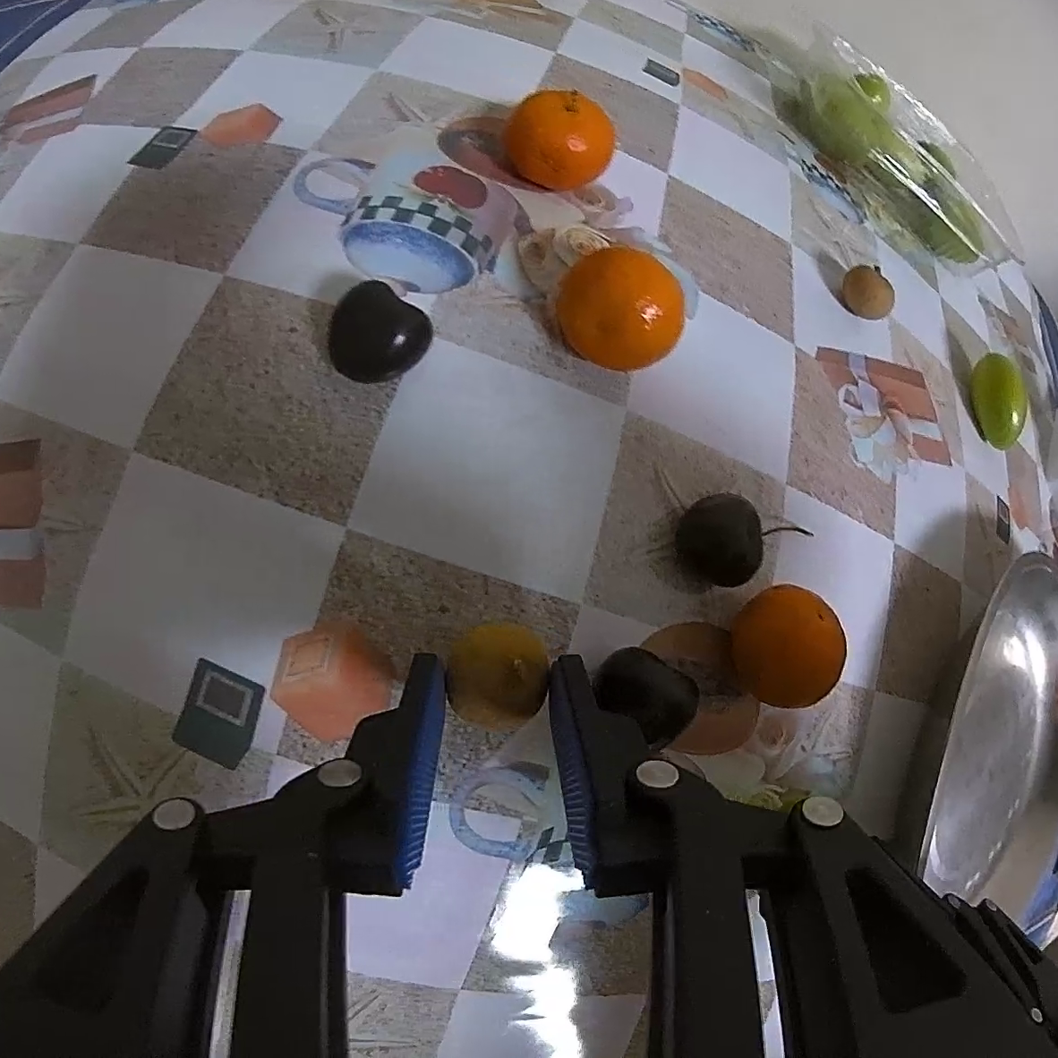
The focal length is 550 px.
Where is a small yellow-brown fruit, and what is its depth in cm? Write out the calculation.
Location: (497, 671)
Opposite edges: (487, 727), (505, 622)
Apparent size = sqrt((505 - 487)^2 + (727 - 622)^2) = 107 px
True size: about 2.6 cm
Depth = focal length * true size / apparent size = 550 * 2.6 / 107 = 13.4 cm
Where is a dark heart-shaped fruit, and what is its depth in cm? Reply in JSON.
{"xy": [379, 331], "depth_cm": 13.1}
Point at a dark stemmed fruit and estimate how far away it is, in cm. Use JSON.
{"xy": [718, 540], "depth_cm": 14.5}
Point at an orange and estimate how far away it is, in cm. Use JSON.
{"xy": [788, 644], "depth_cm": 13.3}
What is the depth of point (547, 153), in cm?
15.4
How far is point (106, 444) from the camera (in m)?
0.13
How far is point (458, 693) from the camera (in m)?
0.12
